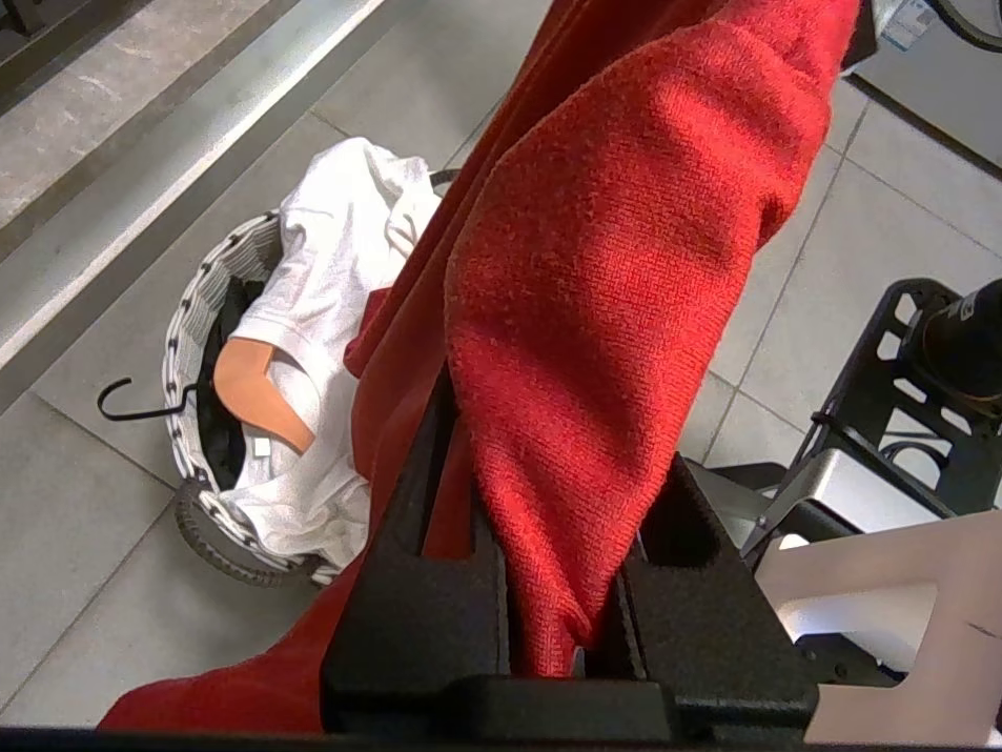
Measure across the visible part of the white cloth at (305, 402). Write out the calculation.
True size ~ 40.7 cm
Endpoints: (274, 551), (362, 139)
Size in the image = sqrt((362 - 274)**2 + (551 - 139)**2) = 421 px
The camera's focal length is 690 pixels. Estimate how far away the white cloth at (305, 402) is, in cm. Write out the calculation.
Depth = focal length * true size / size in the image = 690 * 40.7 / 421 = 66.7 cm
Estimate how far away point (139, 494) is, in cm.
87.7
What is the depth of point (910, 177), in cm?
141.5
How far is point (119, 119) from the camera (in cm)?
74.8
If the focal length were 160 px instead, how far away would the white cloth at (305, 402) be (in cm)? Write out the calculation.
Depth = focal length * true size / size in the image = 160 * 40.7 / 421 = 15.5 cm
